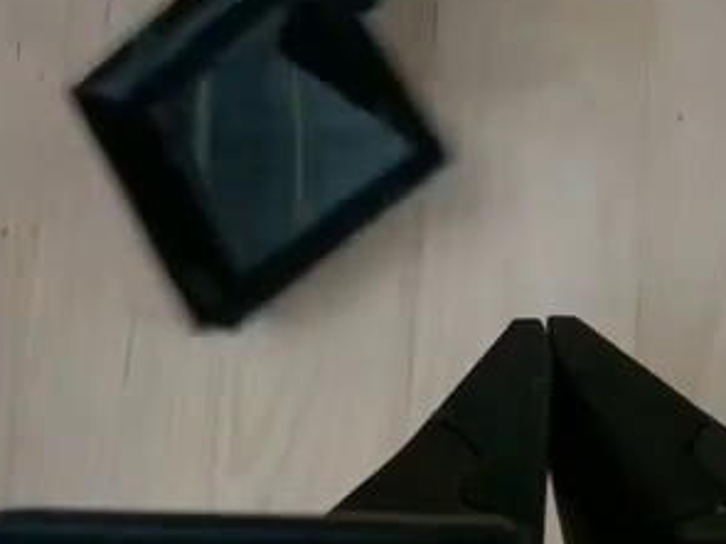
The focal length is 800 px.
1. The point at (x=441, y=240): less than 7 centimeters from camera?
No.
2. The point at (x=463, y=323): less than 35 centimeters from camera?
Yes.
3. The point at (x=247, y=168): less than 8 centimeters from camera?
No.
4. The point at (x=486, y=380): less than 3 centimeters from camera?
No.
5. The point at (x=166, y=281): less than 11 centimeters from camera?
No.
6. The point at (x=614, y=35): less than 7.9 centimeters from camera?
No.
